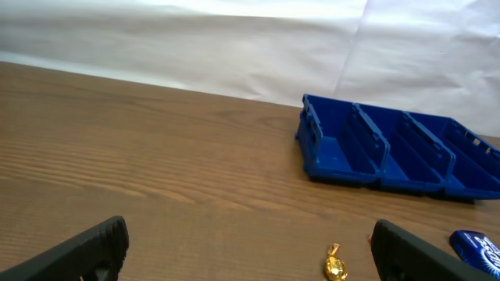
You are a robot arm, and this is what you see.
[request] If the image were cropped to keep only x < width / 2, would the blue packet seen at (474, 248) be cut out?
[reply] Yes.
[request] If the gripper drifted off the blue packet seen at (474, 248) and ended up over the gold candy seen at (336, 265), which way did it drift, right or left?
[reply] Left.
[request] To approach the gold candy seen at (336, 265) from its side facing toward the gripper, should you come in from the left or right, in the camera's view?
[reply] Left.
